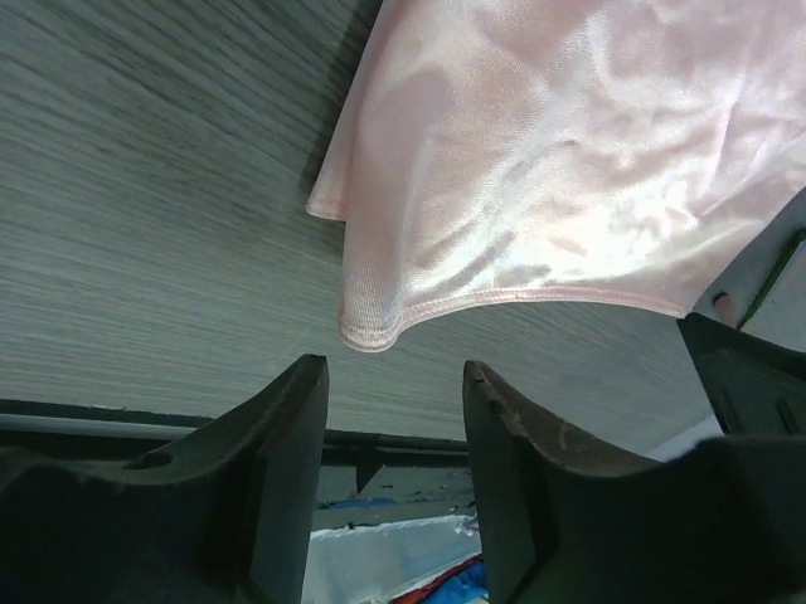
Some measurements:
Operator check: the cloth at [530, 150] left or right of TCP?
Answer: I'd say right.
How far must I push the gripper forward so the fingertips line up with the cloth at [530, 150]? Roughly is fine.
Answer: The cloth at [530, 150] is 6cm ahead.
